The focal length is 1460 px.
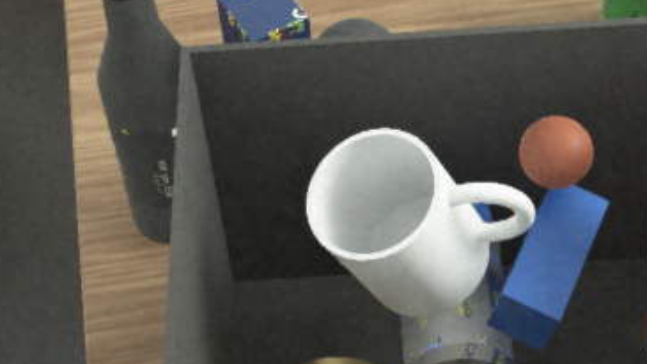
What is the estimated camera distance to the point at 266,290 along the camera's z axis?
0.960m

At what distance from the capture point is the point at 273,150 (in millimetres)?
864

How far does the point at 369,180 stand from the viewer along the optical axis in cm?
79.7

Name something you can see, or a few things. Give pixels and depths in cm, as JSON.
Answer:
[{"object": "ball", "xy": [555, 151], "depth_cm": 77.9}, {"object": "mug", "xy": [390, 205], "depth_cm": 82.5}]

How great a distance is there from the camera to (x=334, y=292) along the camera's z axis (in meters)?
0.956

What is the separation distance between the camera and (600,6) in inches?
43.66

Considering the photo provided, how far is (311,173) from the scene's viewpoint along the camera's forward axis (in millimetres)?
881

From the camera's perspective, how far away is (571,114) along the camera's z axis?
84.6 cm

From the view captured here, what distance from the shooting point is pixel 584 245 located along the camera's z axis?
791 mm
